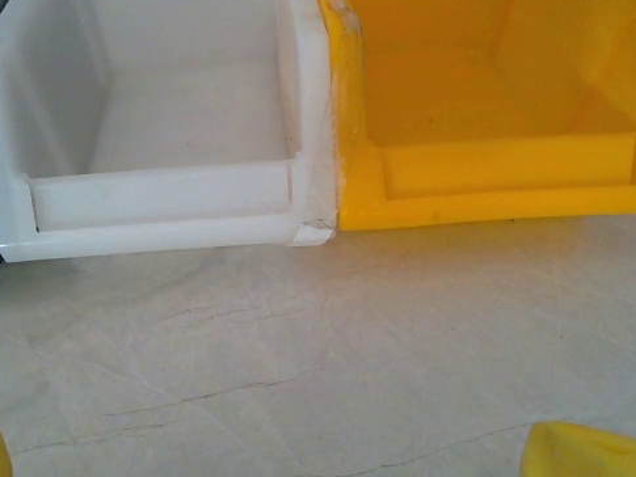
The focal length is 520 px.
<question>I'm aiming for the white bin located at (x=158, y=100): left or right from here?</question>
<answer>left</answer>
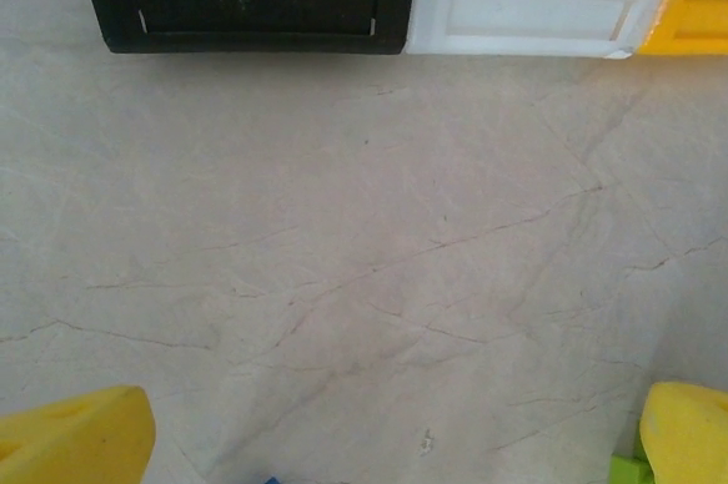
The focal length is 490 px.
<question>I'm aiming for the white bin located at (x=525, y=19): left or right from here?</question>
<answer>right</answer>
